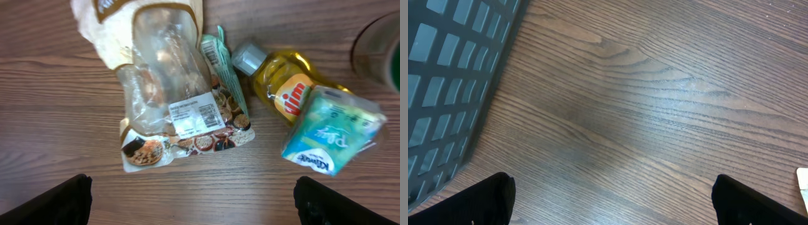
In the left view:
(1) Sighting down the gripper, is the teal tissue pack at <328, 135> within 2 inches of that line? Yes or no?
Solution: No.
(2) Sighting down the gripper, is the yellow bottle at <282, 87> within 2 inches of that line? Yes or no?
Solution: No.
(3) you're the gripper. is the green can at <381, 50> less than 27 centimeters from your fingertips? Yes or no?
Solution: Yes.
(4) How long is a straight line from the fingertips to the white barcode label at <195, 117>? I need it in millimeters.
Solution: Close to 106 millimeters.
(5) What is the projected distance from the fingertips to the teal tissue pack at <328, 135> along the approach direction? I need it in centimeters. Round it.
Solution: 8 centimeters ahead.
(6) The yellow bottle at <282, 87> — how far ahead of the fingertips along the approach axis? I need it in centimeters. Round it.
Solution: 11 centimeters ahead.
